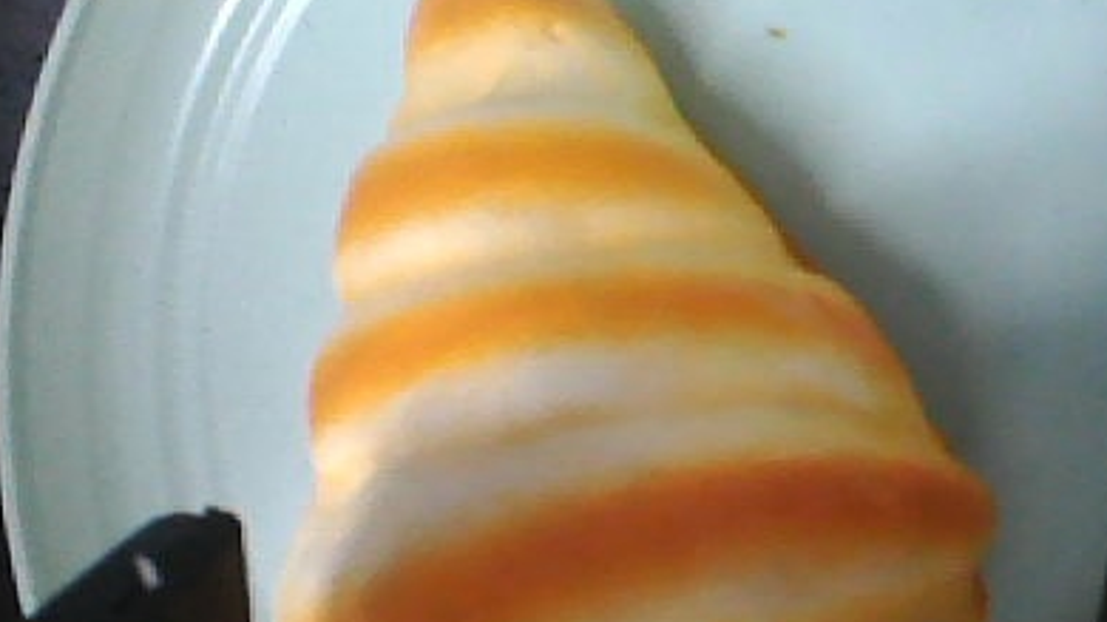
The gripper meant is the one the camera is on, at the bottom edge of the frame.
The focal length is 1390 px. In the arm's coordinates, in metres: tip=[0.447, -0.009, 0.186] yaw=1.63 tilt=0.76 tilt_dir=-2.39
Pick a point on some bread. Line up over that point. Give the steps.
Bread: at (634, 595)
Going straight down, the gripper lands at: (720, 600)
Gap right in the image ≈ -0.007 m
Gap up in the image ≈ 0.001 m
Image right, in the arm's axes = (cos(yaw), sin(yaw)) = (cos(1.63), sin(1.63)) = (-0.059, 0.998)
Image up, in the arm's axes = (-sin(yaw), cos(yaw)) = (-0.998, -0.059)
Move = gap right · image right + gap up · image up = -0.007 · (-0.059, 0.998) + 0.001 · (-0.998, -0.059) = (-0.001, -0.007) m
Target = tip + move = (0.447, -0.009) + (-0.001, -0.007) = (0.446, -0.016) m
Length of the move = √((-0.001)² + (-0.007)²) = 0.007 m
Already lined up (within 0.02 m)? 0.007 < 0.02, so yes
